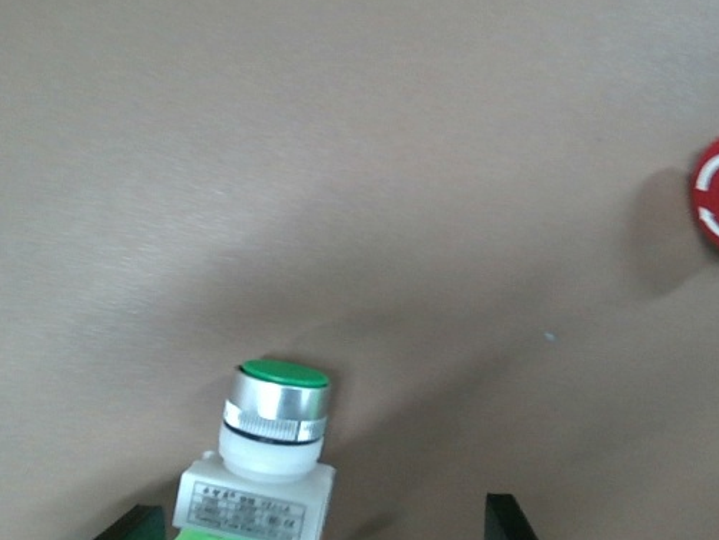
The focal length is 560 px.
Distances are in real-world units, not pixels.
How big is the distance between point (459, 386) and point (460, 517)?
0.140 ft

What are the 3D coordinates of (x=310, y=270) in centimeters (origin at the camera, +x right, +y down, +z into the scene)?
(-1.5, 0.0, 16.8)

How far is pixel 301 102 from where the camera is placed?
0.553ft

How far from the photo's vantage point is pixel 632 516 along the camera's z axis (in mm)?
181

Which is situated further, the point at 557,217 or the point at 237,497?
the point at 557,217

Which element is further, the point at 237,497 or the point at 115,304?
the point at 115,304

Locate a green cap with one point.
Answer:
[284, 373]

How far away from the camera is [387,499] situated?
0.17 m

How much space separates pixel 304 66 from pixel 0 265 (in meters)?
0.10

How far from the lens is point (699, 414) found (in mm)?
184

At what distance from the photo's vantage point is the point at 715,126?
0.608ft

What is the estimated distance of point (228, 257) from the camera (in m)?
0.17

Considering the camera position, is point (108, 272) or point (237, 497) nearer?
point (237, 497)

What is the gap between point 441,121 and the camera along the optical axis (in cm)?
17.4

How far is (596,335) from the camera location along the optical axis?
0.589ft

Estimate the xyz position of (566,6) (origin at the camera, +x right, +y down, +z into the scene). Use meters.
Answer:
(0.066, -0.084, 0.179)

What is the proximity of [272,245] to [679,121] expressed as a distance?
13.9 cm

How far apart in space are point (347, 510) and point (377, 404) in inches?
1.35
